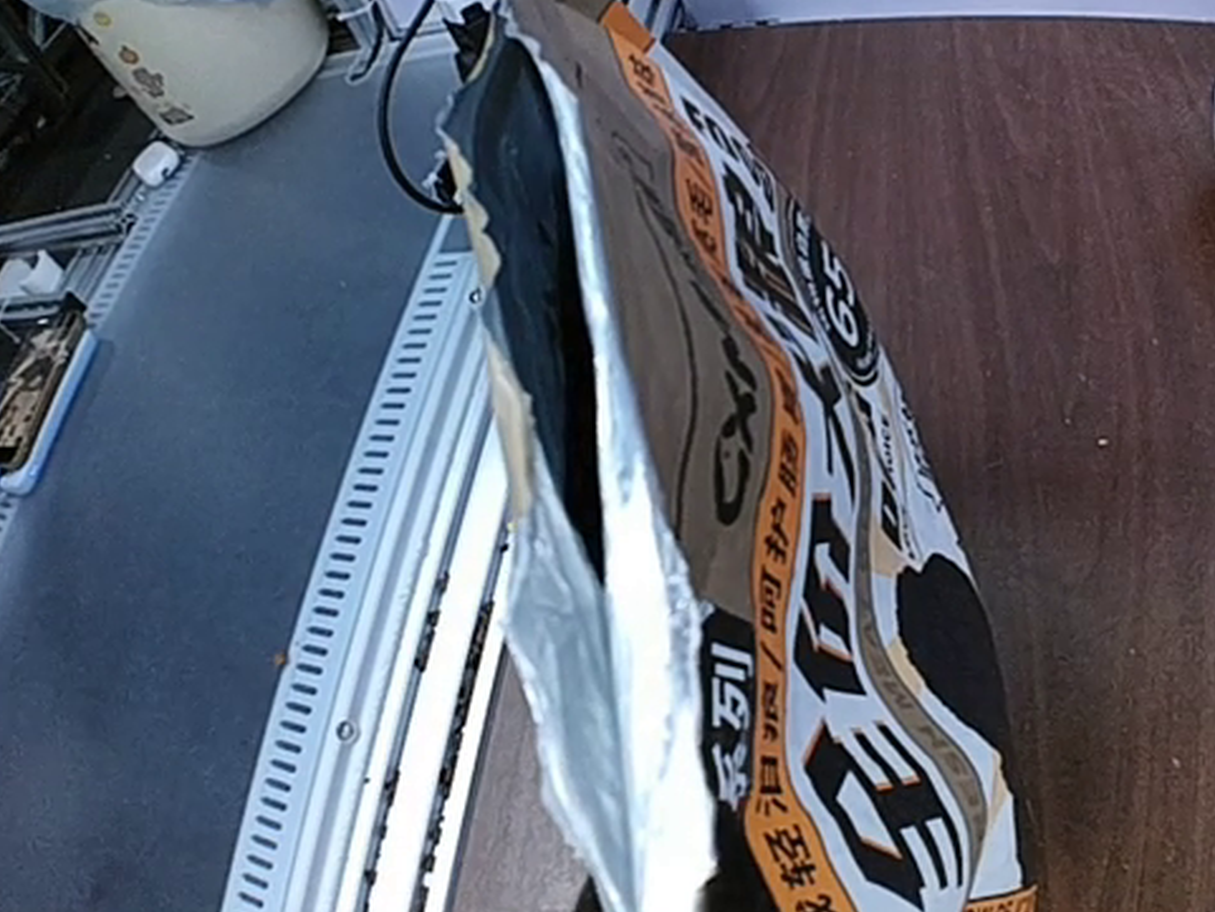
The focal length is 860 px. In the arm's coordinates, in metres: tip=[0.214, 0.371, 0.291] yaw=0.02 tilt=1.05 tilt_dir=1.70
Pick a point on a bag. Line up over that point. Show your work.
Bag: pixel (804, 615)
Spot straight below the gripper: (805, 884)
Gap right in the image ≈ 0.016 m
Gap up in the image ≈ 0.043 m
Image right, in the arm's axes = (cos(yaw), sin(yaw)) = (cos(0.02), sin(0.02)) = (1.000, 0.020)
Image up, in the arm's axes = (-sin(yaw), cos(yaw)) = (-0.020, 1.000)
Move = gap right * image right + gap up * image up = 0.016 * (1.000, 0.020) + 0.043 * (-0.020, 1.000) = (0.015, 0.043) m
Goal = tip + move = (0.214, 0.371) + (0.015, 0.043) = (0.229, 0.414) m
Distance to move = sqrt(0.015^2 + 0.043^2) = 0.046 m
Lined up before moving (within 0.02 m)? 0.046 >= 0.02, so no
